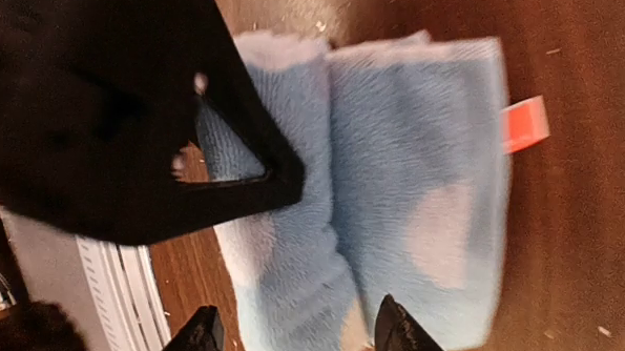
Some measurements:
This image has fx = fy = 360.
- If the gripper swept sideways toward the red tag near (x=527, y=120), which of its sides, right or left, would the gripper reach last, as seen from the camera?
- Right.
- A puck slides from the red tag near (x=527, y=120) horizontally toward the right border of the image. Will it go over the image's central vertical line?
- No.
